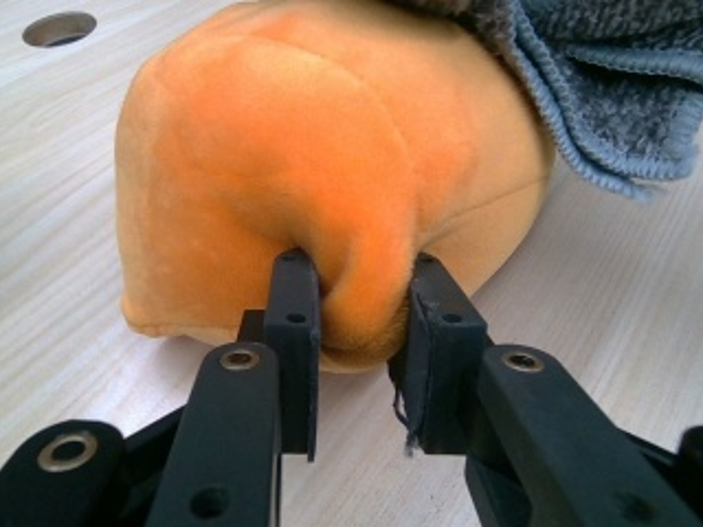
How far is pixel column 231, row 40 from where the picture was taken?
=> About 0.089 meters.
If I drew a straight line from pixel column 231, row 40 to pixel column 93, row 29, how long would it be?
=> 0.304 meters or so.
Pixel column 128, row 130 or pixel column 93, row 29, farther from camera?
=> Pixel column 93, row 29.
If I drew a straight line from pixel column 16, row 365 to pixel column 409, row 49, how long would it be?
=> Looks like 0.169 meters.
